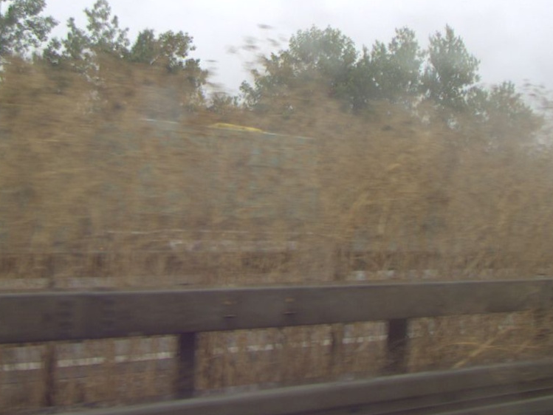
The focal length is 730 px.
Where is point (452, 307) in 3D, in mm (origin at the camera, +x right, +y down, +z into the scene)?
(946, 528, 4075)

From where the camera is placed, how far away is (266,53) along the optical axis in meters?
4.10

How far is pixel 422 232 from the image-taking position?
4880 mm

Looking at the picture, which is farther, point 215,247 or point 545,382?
point 545,382

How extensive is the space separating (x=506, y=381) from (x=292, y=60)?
78.8 inches

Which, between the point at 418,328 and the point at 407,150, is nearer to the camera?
the point at 407,150

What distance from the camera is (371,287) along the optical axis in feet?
12.4

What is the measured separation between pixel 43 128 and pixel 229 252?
1.11 metres

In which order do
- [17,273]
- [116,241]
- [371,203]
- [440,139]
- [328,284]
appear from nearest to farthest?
[17,273] → [116,241] → [328,284] → [371,203] → [440,139]

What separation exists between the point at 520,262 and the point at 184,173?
8.67ft

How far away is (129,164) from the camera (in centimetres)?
327

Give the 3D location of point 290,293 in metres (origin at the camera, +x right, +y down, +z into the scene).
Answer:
(0.06, 0.40, 3.51)

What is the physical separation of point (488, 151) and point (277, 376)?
2.71 meters

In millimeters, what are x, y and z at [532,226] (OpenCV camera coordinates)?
(1717, 126, 5139)

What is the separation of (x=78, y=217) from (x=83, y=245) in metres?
0.12

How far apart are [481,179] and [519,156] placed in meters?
0.38

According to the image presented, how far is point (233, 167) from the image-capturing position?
3.72 metres

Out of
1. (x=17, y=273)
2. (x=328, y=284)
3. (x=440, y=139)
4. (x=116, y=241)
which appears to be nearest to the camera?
(x=17, y=273)

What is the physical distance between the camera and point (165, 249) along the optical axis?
347 cm

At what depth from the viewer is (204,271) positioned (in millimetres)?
3704

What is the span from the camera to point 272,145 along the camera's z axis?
3.85 m

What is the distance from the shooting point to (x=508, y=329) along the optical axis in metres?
4.23
